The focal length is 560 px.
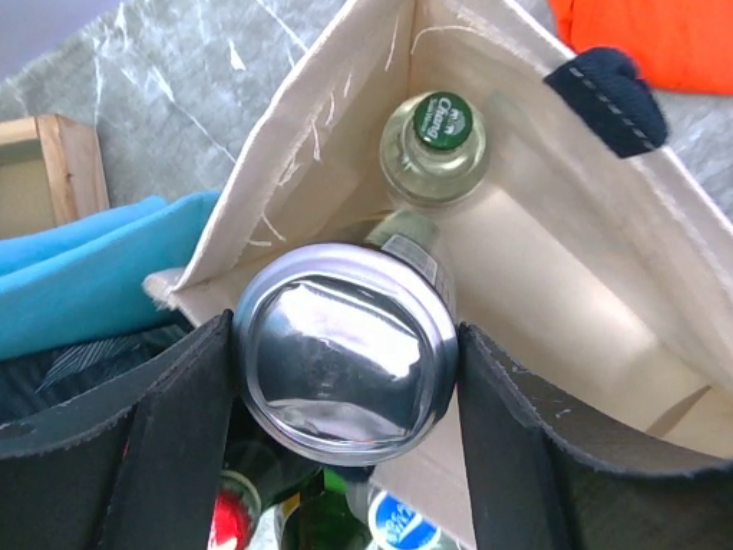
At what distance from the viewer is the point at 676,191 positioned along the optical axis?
17.0 centimetres

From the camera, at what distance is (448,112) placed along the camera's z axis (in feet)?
0.825

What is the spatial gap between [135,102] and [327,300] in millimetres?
376

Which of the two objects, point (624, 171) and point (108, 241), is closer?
point (108, 241)

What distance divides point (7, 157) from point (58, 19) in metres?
0.115

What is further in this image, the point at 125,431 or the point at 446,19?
the point at 446,19

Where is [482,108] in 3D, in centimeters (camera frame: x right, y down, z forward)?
(5.6, -8.0, 26.7)

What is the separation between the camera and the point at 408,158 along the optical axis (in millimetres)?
292

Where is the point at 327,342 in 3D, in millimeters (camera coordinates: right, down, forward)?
(-9, 15, 130)

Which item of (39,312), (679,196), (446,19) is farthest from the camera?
(446,19)

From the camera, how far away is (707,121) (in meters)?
0.411

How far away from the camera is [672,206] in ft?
0.580

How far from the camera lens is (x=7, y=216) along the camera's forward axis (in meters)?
0.435

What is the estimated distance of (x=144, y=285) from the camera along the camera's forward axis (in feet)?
0.554

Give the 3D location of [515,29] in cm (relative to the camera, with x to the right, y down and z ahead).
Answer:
(4.4, -7.3, 16.4)

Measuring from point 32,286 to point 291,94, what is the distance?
88mm

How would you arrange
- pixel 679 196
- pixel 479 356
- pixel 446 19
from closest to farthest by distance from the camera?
pixel 479 356
pixel 679 196
pixel 446 19

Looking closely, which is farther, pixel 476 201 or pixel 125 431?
pixel 476 201

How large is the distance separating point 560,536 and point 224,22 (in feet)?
1.472

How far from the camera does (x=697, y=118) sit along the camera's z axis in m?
0.411

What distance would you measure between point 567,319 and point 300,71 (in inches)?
12.45

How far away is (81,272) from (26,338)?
0.023 metres

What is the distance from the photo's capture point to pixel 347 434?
0.132m
